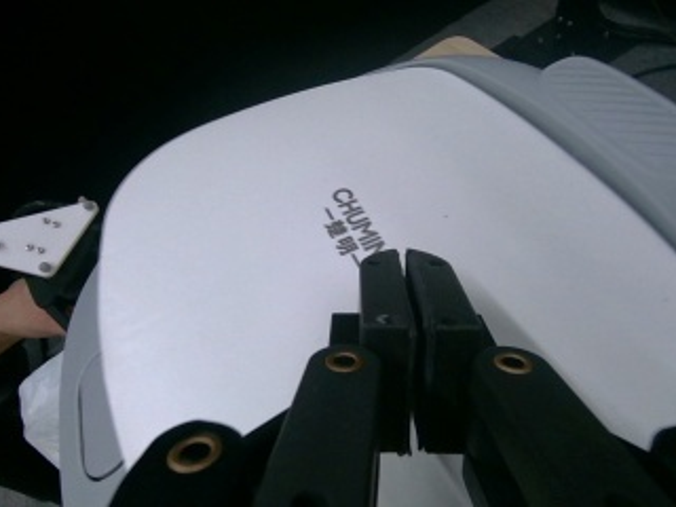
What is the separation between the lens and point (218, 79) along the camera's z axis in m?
1.211

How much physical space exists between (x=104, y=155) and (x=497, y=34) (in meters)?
1.225

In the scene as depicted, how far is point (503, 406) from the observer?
0.060 metres

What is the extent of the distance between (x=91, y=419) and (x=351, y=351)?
11.3cm

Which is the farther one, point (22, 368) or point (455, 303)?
point (22, 368)

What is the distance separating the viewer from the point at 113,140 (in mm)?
1170

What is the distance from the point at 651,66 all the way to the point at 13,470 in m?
1.636

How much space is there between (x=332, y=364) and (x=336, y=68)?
1.426 meters

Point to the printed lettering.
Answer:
[358,222]

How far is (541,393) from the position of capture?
0.201ft

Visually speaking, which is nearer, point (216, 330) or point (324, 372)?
point (324, 372)

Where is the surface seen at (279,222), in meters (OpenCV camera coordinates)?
(-0.020, -0.011, 0.162)

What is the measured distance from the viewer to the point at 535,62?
1.353 meters

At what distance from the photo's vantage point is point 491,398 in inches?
2.48

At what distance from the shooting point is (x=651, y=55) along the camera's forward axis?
1269mm

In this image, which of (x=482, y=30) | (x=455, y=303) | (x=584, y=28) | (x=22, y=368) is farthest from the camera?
(x=482, y=30)

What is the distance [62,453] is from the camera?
14.6 cm

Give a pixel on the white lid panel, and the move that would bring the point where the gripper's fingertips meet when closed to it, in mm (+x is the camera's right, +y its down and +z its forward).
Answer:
[256, 277], offset (-38, 1, 33)

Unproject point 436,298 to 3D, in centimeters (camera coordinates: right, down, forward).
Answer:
(1.8, 0.8, 8.3)
